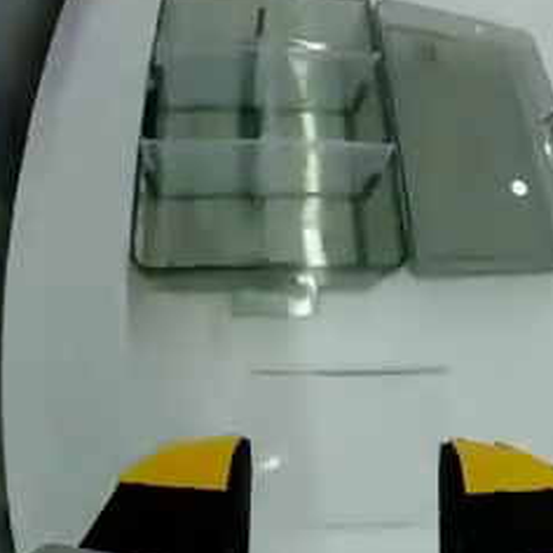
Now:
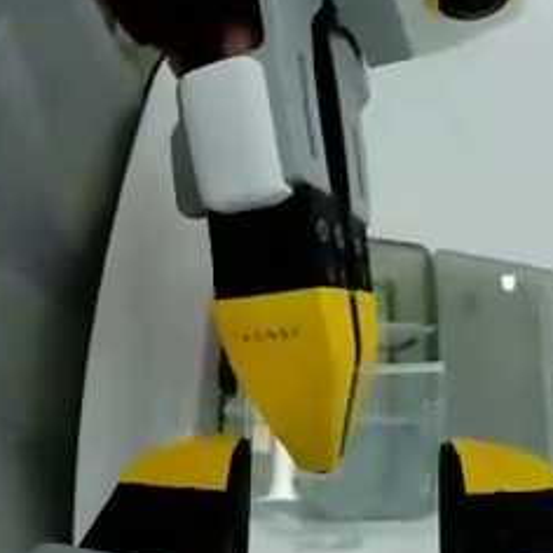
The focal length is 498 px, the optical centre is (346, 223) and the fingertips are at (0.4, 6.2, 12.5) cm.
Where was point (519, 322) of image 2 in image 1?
[488, 75]
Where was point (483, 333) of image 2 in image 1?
[447, 84]
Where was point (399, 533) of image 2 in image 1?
[378, 293]
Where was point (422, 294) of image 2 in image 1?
[368, 39]
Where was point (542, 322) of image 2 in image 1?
[517, 78]
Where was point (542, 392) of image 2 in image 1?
[529, 148]
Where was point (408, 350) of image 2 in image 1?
[363, 105]
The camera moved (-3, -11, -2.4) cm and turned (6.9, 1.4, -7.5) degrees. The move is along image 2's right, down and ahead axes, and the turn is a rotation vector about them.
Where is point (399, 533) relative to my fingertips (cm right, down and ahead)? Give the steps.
In image 1: (378, 293)
Lens distortion: too large to triangulate
Depth ≈ 26.1 cm
Right of the camera ≈ 3.2 cm
Down from the camera ≈ 19.0 cm
From the fingertips = (right, down, depth) - fingertips = (3.2, 19.0, 26.1) - (0.4, 6.2, 12.5) = (2.8, 12.8, 13.6) cm
Would closing now pinch that exact spot? no
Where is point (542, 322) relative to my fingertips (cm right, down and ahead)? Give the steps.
In image 1: (517, 78)
Lens distortion: too large to triangulate
Depth ≈ 32.8 cm
Right of the camera ≈ 13.8 cm
Down from the camera ≈ 7.0 cm
From the fingertips = (right, down, depth) - fingertips = (13.8, 7.0, 32.8) - (0.4, 6.2, 12.5) = (13.4, 0.8, 20.3) cm
Would closing now pinch that exact spot? no
